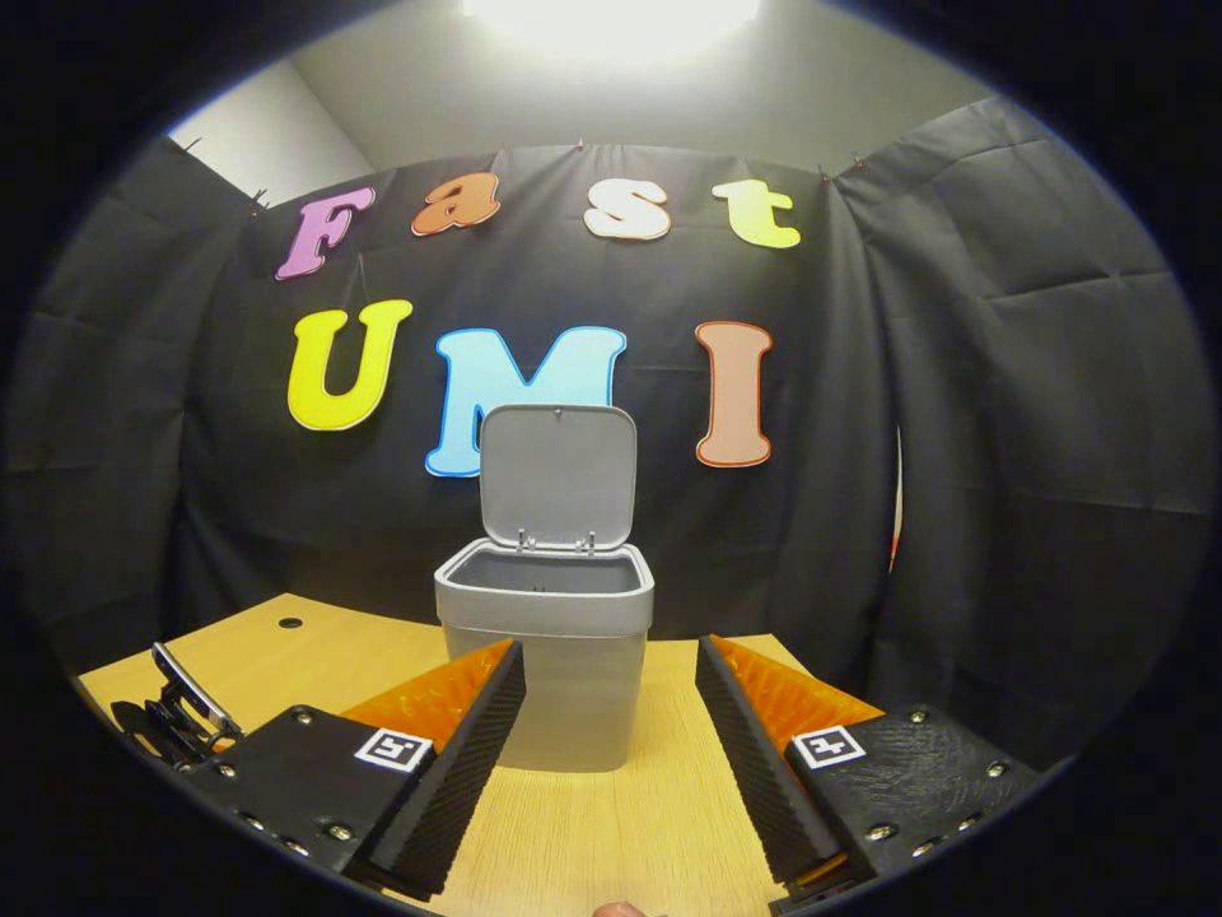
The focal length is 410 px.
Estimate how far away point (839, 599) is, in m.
0.710
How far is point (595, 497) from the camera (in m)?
0.496
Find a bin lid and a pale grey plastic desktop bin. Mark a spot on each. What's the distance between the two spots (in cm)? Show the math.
Bin lid: pixel (558, 447), depth ≈ 48.1 cm
Pale grey plastic desktop bin: pixel (546, 583), depth ≈ 49.7 cm
Gap across the image ≈ 19.6 cm
Depth gap = 49.7 − 48.1 = 1.6 cm
Straight-line distance = √(gap across the image² + depth gap²) = √(19.6² + 1.6²) = 19.7 cm
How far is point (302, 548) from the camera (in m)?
0.679
